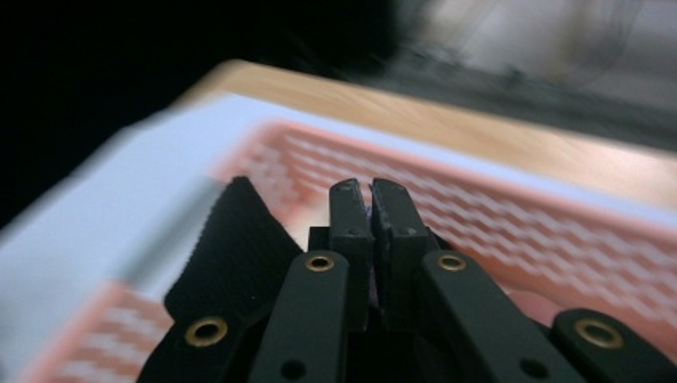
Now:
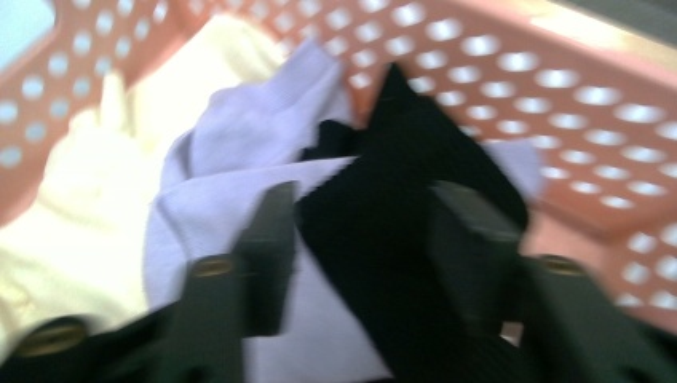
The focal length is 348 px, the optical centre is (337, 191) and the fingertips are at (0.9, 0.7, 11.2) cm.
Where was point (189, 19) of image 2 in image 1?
[308, 194]
